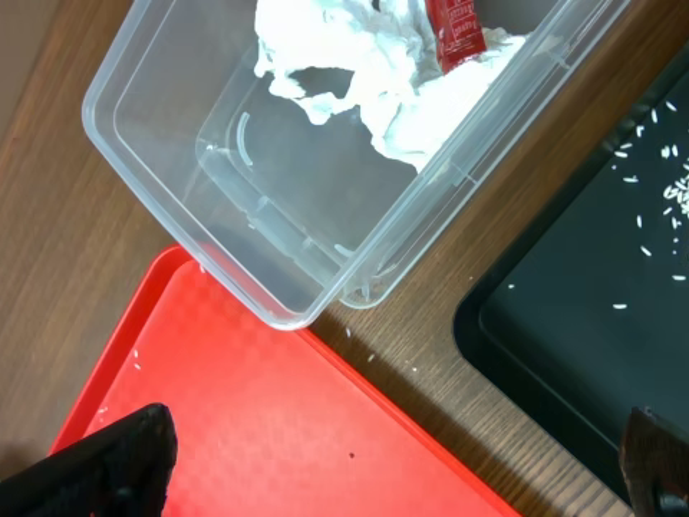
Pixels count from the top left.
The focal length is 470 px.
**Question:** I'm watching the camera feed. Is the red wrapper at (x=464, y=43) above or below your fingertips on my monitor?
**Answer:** In the image, the red wrapper at (x=464, y=43) is above the fingertips.

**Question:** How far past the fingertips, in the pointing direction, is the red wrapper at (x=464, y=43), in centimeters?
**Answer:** Estimated 20.7 cm.

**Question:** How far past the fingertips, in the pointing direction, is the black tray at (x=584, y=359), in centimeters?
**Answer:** Estimated 15.8 cm.

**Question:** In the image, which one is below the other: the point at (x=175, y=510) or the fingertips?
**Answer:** In the image, the point at (x=175, y=510) is below the fingertips.

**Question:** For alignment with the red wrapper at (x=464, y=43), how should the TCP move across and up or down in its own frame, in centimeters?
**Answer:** Go 3.5 cm right and 7.2 cm up.

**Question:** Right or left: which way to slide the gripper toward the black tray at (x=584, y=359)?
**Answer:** The black tray at (x=584, y=359)? right.

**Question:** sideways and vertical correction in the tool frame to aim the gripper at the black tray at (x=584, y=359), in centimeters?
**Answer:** It's 11.2 cm right and 10.1 cm down in the gripper's frame.

